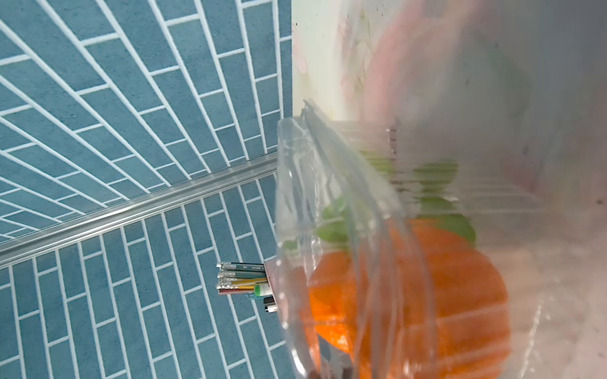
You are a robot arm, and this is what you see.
Operator: Say whether point x=484, y=53 sits closer to the lens than point x=143, y=287 does. Yes or no?
Robot: Yes
Operator: how far away is point x=31, y=293 from the camera in this shot
Robot: About 25.1 inches
Operator: From where this photo was taken, how far away is point x=232, y=95?
Robot: About 19.3 inches
